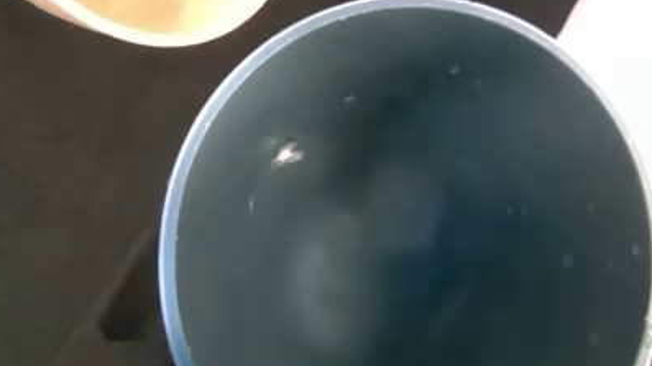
Input: From the camera's point of view, is point (79, 265) more than 0.1 m away?
Output: yes
Input: how far away is point (56, 255) from point (151, 125)
Output: 0.069 m
Input: What's the distance between point (155, 160) and point (79, 265)?
Output: 0.057 m
Input: What's the z-distance of point (151, 125) from the camera?
Output: 0.245 m
Input: What's the distance to point (94, 145) from the camera position?
Output: 0.232 m
Input: Of point (46, 56) and point (140, 214), which sits deeper in the scene?
Output: point (140, 214)
